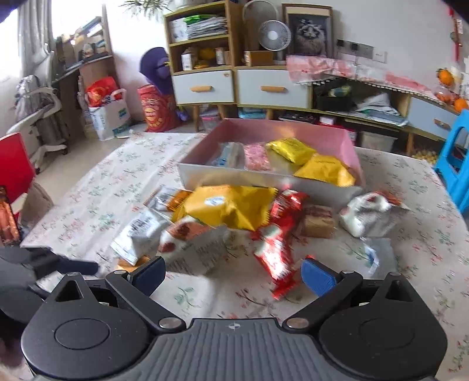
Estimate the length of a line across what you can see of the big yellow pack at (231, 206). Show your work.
Physical span ≈ 10.3 cm
Edges: (182, 203), (269, 209)
Span in the image = sqrt((269 - 182)^2 + (209 - 203)^2) = 87 px
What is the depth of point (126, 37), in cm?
116.3
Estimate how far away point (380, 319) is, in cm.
4.9
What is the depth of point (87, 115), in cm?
143.5
